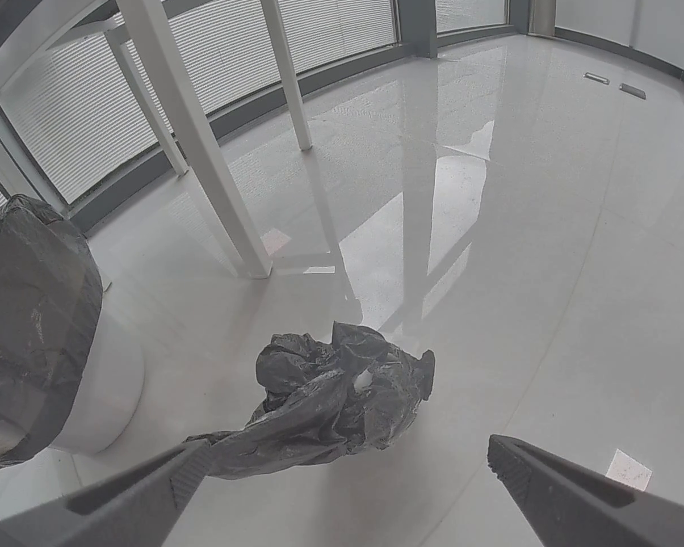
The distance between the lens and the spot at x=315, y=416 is 4.6 in.
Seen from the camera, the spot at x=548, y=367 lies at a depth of 9.8 in.
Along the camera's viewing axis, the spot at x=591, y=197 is 15.5 in out.
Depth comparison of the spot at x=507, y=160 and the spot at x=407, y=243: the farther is the spot at x=507, y=160.
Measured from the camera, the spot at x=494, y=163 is 19.2 in away.
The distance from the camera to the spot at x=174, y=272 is 17.2 in.
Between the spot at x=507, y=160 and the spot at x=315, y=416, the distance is 22.1 in.
